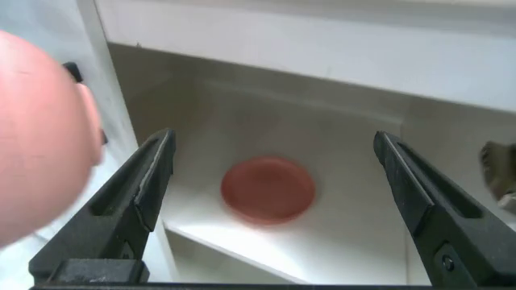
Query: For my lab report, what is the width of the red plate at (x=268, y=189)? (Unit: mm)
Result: Approximately 169mm
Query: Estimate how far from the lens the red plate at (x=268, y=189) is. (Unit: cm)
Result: Approximately 47.5cm
